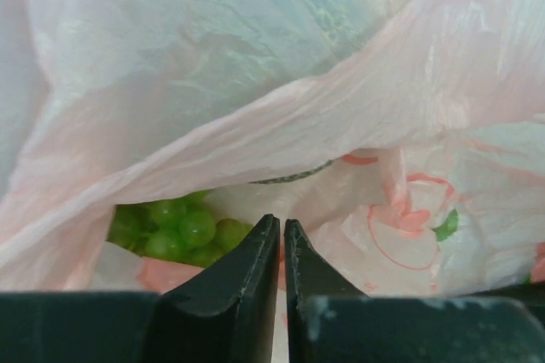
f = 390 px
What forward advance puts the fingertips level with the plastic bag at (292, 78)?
Approx. 1.1 inches.
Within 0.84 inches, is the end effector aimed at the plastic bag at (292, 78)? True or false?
false
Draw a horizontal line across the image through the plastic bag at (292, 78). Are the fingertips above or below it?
Below.
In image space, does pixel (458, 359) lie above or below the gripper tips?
Below.
